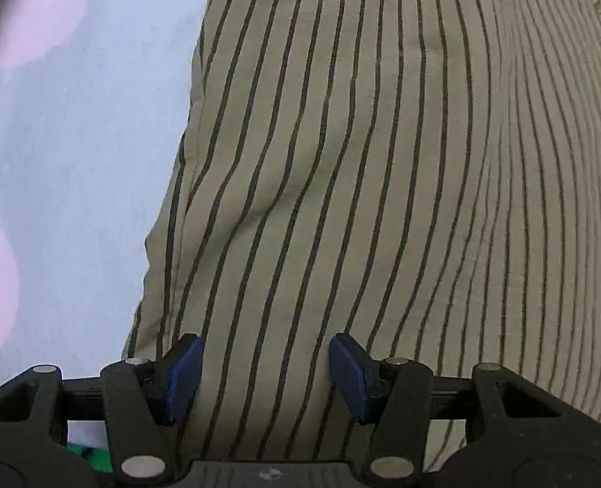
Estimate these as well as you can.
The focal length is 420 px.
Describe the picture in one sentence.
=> A dark gripper with two blue-tipped fingers is over a brownish fabric with dark stripes, lying on a pale bluish surface with pink spots.
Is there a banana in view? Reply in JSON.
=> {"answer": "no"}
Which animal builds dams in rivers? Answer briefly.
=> The beaver
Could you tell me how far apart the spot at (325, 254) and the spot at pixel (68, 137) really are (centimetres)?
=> 13.5 centimetres
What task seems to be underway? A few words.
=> Handling or folding cloth
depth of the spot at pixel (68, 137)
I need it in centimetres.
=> 18.1 centimetres
